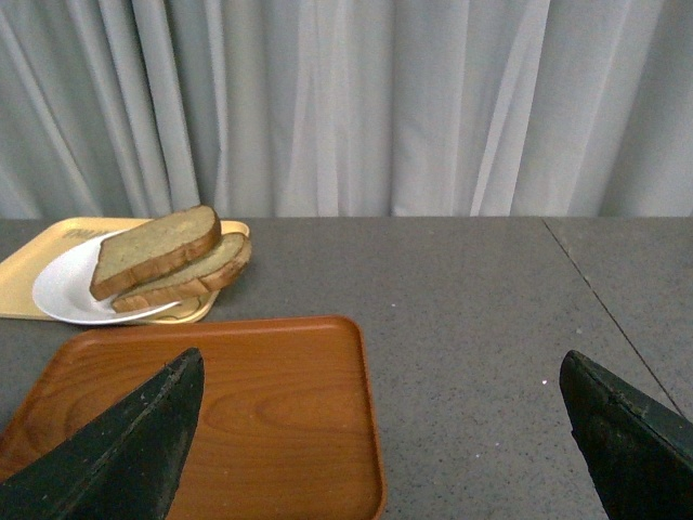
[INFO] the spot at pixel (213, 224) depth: 48.9 cm
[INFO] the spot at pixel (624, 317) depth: 47.6 cm
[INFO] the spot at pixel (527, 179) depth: 63.3 cm
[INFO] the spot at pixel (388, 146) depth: 63.2 cm
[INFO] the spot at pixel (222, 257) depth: 47.6 cm
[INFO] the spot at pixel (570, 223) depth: 65.9 cm
